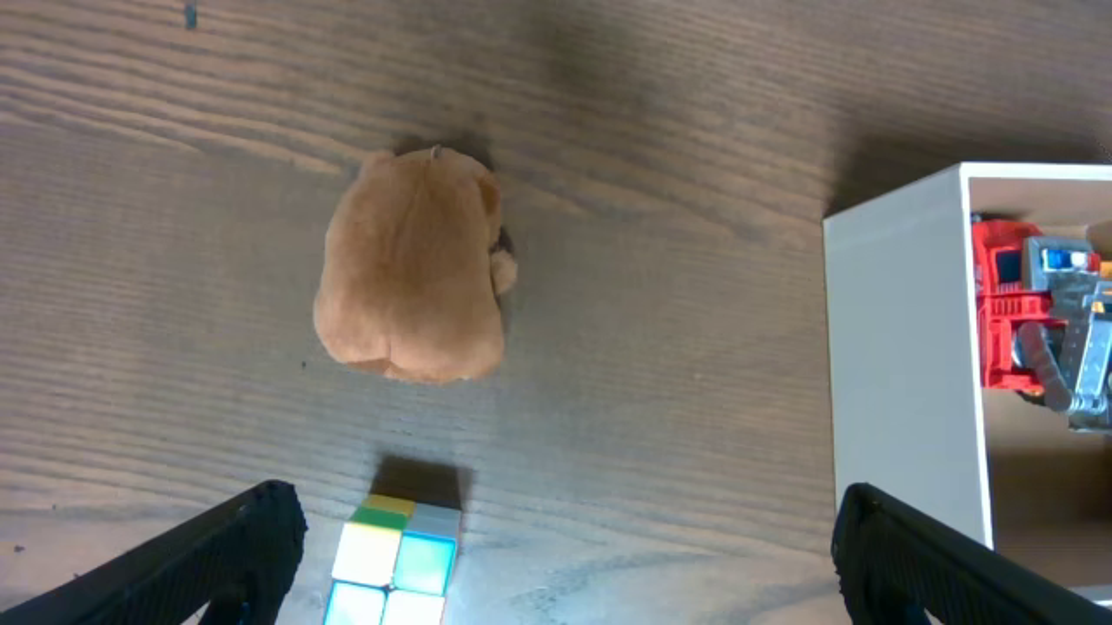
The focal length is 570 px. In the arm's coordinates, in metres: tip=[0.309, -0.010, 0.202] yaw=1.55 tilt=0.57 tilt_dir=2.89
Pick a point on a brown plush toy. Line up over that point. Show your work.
Brown plush toy: at (407, 315)
Going straight down, the gripper lands at: (501, 413)
Offset right in the image ≈ -0.042 m
Offset up in the image ≈ 0.045 m
Image right, in the arm's axes = (cos(yaw), sin(yaw)) = (cos(1.55), sin(1.55)) = (0.021, 1.000)
Image up, in the arm's axes = (-sin(yaw), cos(yaw)) = (-1.000, 0.021)
Move = offset right × image right + offset up × image up = -0.042 × (0.021, 1.000) + 0.045 × (-1.000, 0.021) = (-0.046, -0.041) m
New position = tip + move = (0.309, -0.010) + (-0.046, -0.041) = (0.263, -0.051) m
Length of the move = √((-0.046)² + (-0.041)²) = 0.062 m
Lined up already (within 0.02 m)? 0.062 ≥ 0.02, so no
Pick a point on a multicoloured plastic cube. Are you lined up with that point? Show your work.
Multicoloured plastic cube: at (400, 539)
Going straight down, the gripper lands at: (501, 413)
Offset right in the image ≈ -0.046 m
Offset up in the image ≈ -0.053 m
Image right, in the arm's axes = (cos(yaw), sin(yaw)) = (cos(1.55), sin(1.55)) = (0.021, 1.000)
Image up, in the arm's axes = (-sin(yaw), cos(yaw)) = (-1.000, 0.021)
Move = offset right × image right + offset up × image up = -0.046 × (0.021, 1.000) + (-0.053) × (-1.000, 0.021) = (0.052, -0.047) m
New position = tip + move = (0.309, -0.010) + (0.052, -0.047) = (0.361, -0.057) m
Length of the move = √(0.052² + (-0.047)²) = 0.070 m
Lined up (within 0.02 m)? 0.070 ≥ 0.02, so no
